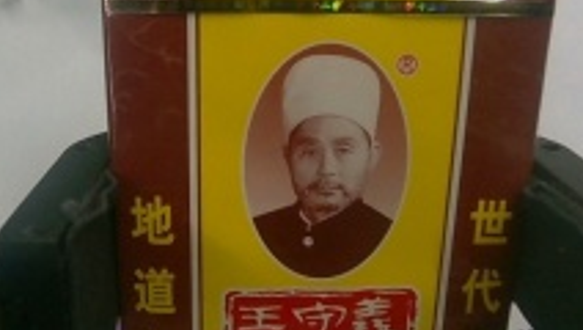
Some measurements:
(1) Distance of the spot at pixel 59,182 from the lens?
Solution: It's about 80 mm away.
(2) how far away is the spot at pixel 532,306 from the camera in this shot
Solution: It's about 86 mm away.
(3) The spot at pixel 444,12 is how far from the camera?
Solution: Approximately 77 mm.
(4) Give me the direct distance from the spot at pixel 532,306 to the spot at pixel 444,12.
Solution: It comes to 42 mm.
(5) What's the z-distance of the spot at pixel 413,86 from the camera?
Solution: The spot at pixel 413,86 sits about 80 mm away.
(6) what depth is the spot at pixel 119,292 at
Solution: About 85 mm from the camera.
